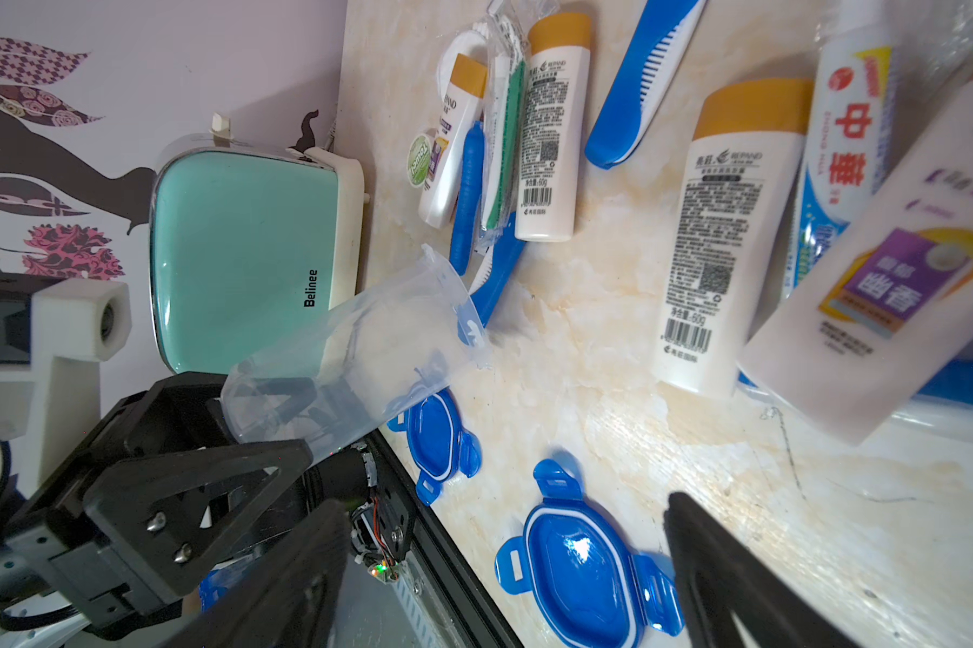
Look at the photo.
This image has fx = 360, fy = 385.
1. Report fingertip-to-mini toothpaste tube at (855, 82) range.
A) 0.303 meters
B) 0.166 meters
B
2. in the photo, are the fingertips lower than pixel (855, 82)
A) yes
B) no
A
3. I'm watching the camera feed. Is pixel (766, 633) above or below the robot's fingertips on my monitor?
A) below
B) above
A
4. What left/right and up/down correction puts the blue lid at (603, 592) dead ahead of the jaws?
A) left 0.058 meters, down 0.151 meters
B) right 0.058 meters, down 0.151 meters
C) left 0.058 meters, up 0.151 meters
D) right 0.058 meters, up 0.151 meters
B
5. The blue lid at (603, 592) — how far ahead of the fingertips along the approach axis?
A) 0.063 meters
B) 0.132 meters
A
